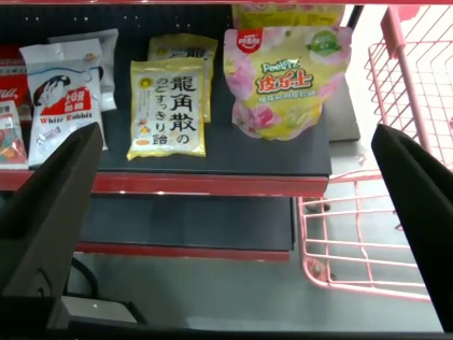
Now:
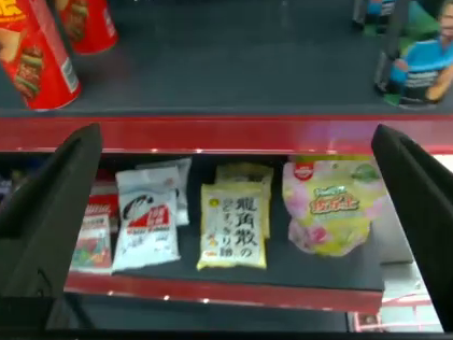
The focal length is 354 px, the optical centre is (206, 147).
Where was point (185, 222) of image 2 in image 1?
[112, 106]
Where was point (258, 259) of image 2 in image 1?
[197, 146]
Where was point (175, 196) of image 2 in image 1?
[99, 76]
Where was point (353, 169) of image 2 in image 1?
[309, 38]
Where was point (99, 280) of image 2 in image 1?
[13, 175]
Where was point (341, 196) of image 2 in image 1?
[293, 72]
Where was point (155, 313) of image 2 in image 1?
[98, 201]
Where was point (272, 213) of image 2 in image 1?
[214, 93]
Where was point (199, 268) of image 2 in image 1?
[130, 158]
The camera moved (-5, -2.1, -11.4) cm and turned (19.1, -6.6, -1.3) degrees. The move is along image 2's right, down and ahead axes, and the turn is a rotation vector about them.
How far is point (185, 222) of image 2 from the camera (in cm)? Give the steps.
Same point in image 1: (112, 106)
Lens distortion: small
Without the rotation = (112, 106) rotated by (-19.1, 6.6, 1.3) degrees = (153, 223)
Shift in x = 153 - 185 = -32 px
Pixels from centre = 153 - 206 = -53 px
Depth = (focal length * move right - pixels from centre * move ahead) / shift = (354 * (-5) - (-53) * (-11.4)) / (-32) = (-1770 - 604.2) / (-32) = -2374.2 / (-32) = 74.2 cm
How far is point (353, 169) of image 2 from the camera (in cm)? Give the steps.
Same point in image 1: (309, 38)
Lens distortion: small
Without the rotation = (309, 38) rotated by (-19.1, 6.6, 1.3) degrees = (351, 160)
Shift in y = 160 - 169 = -9 px, too small to triangulate
Depth by eye ~ 58.4 cm
